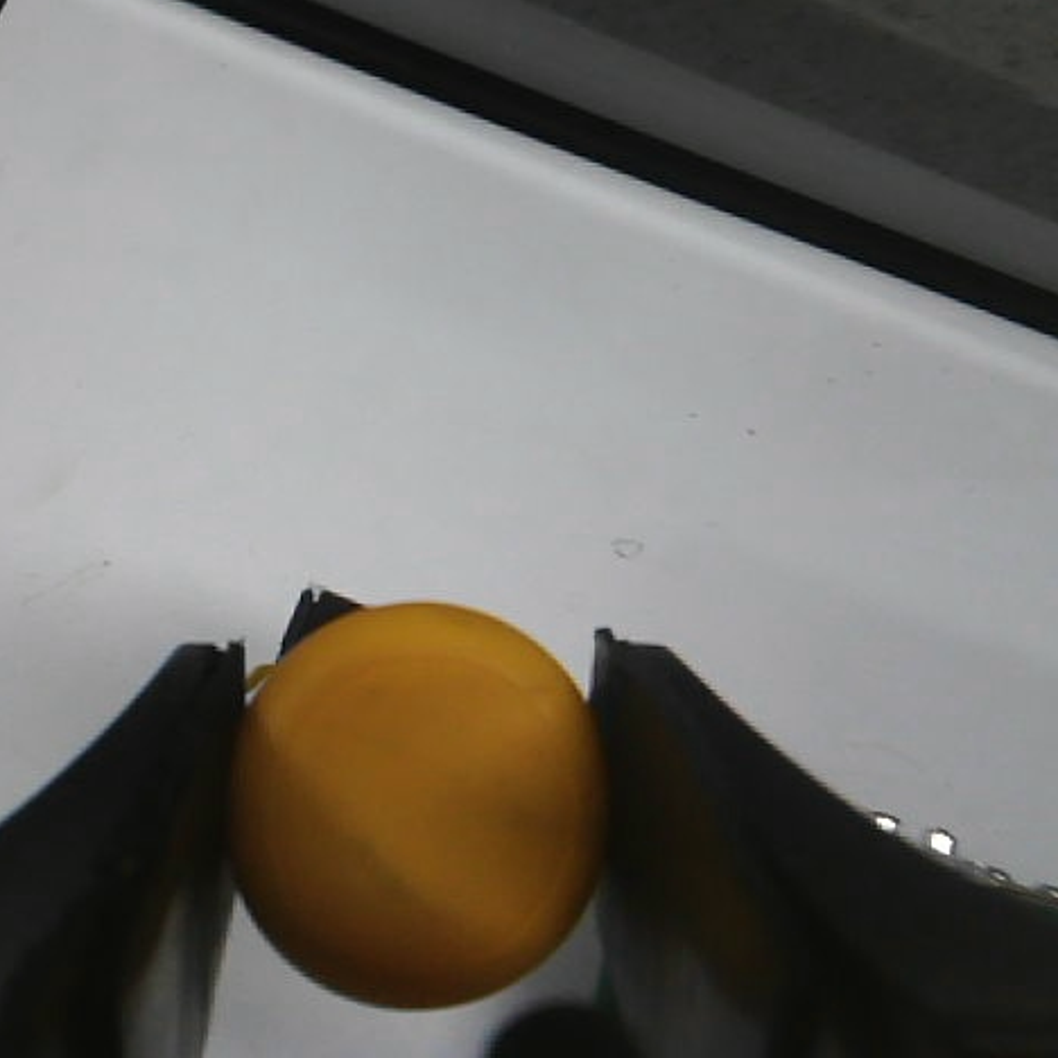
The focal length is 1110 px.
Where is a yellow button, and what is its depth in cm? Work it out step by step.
Pixel: (419, 785)
Endpoints: (418, 604), (418, 1007)
Apparent size = 1007 − 604 = 403 px
Physical size ≈ 3.7 cm
Depth = focal length × physical size / apparent size = 1110 × 3.7 / 403 = 10.2 cm
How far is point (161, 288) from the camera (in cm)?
32.4
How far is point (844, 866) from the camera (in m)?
0.076
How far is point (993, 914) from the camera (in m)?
0.070
